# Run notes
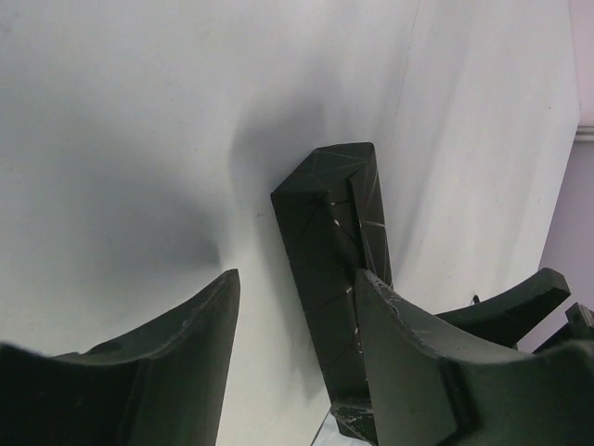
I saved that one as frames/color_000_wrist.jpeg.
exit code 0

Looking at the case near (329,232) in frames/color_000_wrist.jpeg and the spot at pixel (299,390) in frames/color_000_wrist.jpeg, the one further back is the spot at pixel (299,390) in frames/color_000_wrist.jpeg.
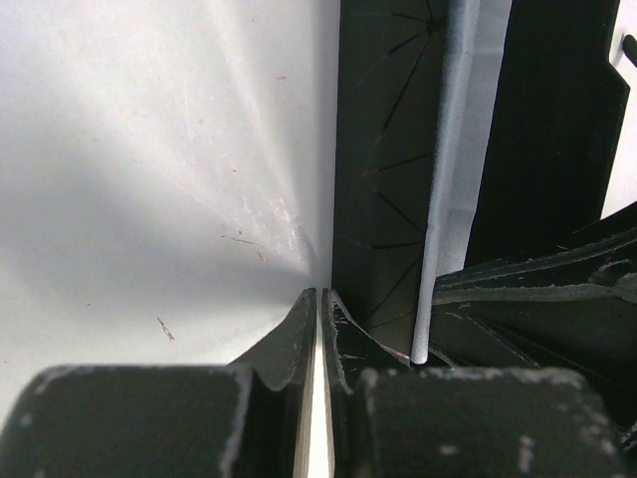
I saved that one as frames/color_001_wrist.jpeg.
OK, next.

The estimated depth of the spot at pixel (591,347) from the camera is 0.10 m.
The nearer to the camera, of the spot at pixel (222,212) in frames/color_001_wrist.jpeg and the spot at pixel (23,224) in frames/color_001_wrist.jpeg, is the spot at pixel (23,224) in frames/color_001_wrist.jpeg.
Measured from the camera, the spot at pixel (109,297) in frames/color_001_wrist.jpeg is 0.12 m away.
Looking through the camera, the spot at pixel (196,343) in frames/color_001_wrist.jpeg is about 0.14 m away.
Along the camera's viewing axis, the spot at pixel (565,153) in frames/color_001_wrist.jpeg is 0.16 m out.
